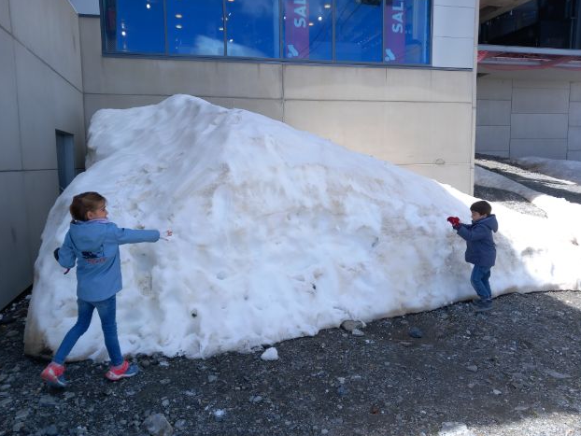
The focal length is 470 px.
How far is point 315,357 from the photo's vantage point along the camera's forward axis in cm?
410

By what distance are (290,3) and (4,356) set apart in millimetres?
8918

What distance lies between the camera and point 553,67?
17996 millimetres

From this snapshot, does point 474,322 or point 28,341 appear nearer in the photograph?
point 28,341

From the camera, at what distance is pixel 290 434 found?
311 cm

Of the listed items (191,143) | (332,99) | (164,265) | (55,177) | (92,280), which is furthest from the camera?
(332,99)

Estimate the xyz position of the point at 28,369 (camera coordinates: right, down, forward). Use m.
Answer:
(-2.17, 1.25, 3.86)

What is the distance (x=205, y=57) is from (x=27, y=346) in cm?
728

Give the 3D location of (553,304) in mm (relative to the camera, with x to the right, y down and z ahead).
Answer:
(3073, 1016, 5412)

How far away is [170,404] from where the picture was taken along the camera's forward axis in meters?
3.39

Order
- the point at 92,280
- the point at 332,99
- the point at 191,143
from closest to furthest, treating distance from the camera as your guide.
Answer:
the point at 92,280
the point at 191,143
the point at 332,99

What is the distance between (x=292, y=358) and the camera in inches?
160

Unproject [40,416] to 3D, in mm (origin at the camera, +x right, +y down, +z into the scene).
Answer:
(-1727, 1376, 3226)

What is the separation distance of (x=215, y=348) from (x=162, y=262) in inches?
37.8

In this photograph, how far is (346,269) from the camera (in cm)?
496

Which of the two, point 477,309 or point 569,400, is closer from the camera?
point 569,400

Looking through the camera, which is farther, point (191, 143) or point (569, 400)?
point (191, 143)

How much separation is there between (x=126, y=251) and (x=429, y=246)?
333cm

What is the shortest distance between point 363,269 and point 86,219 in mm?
2845

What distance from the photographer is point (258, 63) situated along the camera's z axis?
9.97 meters

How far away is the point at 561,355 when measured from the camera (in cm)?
425

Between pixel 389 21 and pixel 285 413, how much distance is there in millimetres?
9828

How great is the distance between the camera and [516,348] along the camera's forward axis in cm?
432
